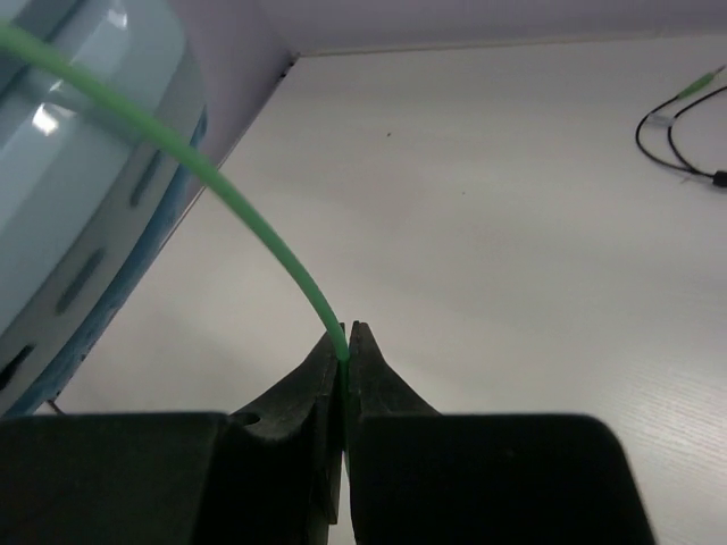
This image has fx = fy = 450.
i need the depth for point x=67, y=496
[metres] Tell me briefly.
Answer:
Close to 0.030 m.
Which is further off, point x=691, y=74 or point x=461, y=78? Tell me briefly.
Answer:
Point x=461, y=78, by depth.
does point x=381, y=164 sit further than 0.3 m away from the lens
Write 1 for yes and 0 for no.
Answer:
1
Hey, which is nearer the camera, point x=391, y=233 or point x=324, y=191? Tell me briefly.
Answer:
Closer: point x=391, y=233
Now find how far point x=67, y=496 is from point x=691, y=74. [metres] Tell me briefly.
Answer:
I'd say 0.585 m.
